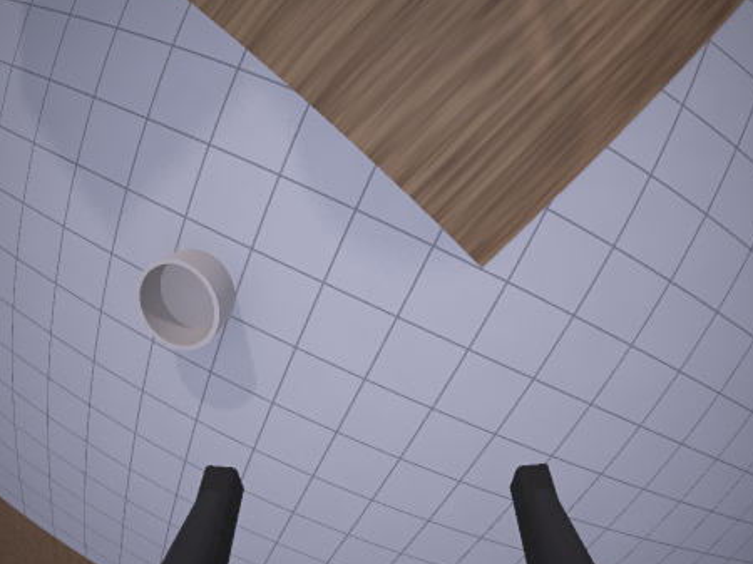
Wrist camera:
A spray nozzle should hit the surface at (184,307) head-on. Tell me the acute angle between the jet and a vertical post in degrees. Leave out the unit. 0
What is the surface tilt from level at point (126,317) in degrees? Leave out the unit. 0
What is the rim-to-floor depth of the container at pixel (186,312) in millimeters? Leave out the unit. 15
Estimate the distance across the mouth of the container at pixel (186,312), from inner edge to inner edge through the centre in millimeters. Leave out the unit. 33
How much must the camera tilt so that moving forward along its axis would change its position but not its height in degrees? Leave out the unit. 71
